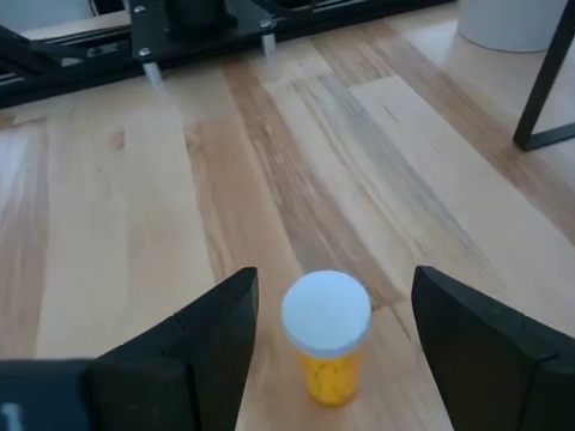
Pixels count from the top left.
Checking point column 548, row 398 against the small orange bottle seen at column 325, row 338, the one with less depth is point column 548, row 398.
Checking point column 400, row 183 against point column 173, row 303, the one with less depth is point column 173, row 303.
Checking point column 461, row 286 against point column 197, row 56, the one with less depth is point column 461, row 286.
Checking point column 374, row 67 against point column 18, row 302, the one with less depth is point column 18, row 302.
